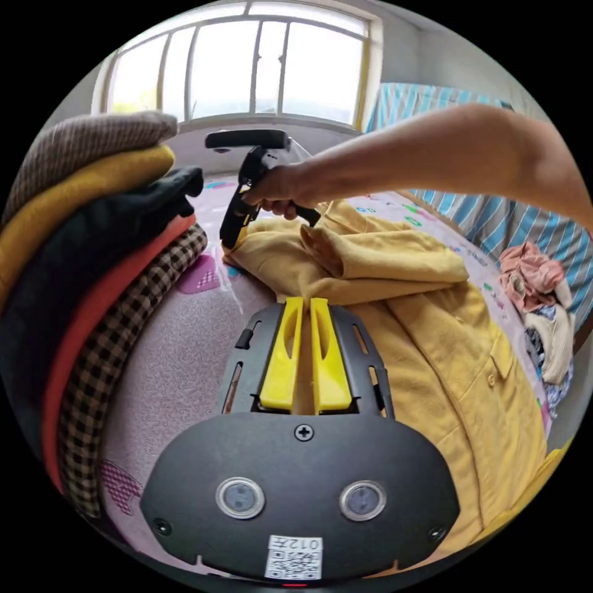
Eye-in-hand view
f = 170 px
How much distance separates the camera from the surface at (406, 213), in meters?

~0.770 meters

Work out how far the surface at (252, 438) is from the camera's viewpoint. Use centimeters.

~4.4 centimeters

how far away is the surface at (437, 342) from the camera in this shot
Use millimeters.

~208 millimeters

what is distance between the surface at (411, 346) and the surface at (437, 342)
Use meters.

~0.049 meters

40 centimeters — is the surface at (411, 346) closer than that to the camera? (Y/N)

Y

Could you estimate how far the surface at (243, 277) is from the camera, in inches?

~11.9 inches

